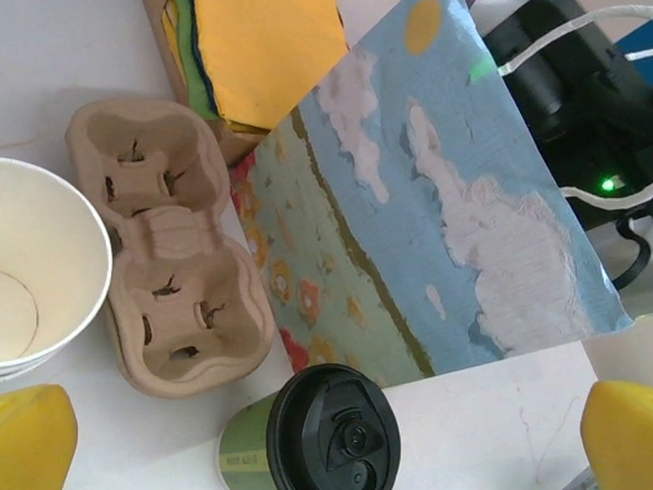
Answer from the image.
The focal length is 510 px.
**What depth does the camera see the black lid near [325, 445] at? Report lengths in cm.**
27.9 centimetres

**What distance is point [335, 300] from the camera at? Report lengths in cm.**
35.6 centimetres

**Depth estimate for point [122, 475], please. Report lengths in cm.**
32.3 centimetres

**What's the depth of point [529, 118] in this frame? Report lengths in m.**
0.253 metres

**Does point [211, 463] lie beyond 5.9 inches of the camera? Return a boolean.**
True

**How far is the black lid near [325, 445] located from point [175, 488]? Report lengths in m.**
0.127 metres

